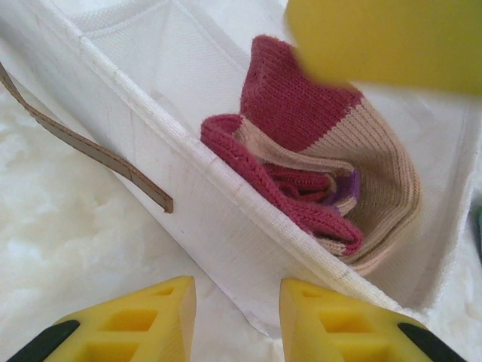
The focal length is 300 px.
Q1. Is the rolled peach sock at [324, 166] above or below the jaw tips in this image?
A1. Above

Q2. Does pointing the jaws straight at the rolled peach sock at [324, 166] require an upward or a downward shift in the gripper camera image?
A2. Up

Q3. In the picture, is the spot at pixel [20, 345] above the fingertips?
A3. No

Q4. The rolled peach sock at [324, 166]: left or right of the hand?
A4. Right

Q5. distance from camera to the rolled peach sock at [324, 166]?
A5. Approx. 11.1 centimeters

